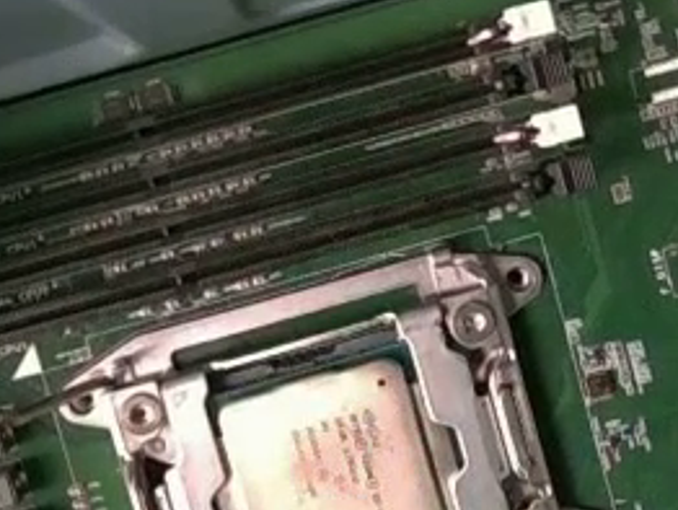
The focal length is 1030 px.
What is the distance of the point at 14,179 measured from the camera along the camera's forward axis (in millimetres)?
208

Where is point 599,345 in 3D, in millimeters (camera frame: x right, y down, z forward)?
(54, 18, 214)

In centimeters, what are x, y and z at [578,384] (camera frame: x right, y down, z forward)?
(5.0, 2.7, 21.5)

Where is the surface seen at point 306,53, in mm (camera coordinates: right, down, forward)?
(-7, -41, 206)

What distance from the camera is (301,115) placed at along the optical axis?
0.206 metres

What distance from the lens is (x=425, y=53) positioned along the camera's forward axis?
20.4 centimetres

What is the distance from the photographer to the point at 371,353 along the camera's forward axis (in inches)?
8.20

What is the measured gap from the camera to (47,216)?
0.209 metres

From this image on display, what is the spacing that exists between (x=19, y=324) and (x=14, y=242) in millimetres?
17

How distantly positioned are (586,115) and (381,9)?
0.047 m

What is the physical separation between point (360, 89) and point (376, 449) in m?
0.072

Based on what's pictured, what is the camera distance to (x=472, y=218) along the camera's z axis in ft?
0.689

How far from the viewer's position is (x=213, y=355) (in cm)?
21.1

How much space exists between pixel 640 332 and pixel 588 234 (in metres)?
0.023

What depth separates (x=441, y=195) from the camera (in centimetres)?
20.8

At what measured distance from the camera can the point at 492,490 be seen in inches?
8.23

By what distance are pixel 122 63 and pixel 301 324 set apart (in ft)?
0.210

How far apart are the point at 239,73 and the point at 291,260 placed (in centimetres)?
3.9
